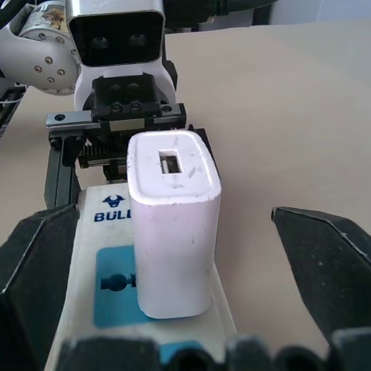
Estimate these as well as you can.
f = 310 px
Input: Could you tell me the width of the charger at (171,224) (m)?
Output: 0.024 meters
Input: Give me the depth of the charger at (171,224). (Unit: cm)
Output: 8.2 centimeters
